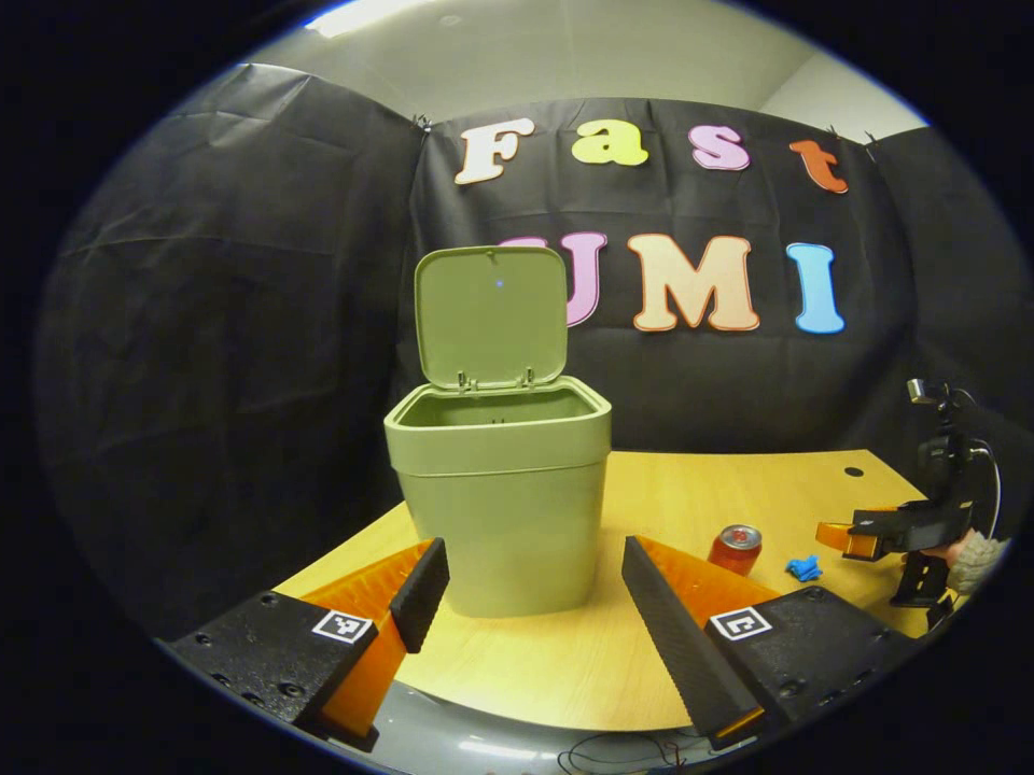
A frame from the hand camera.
Would the green bin go between two walls 10 centimetres apart? Reply YES or NO.

NO

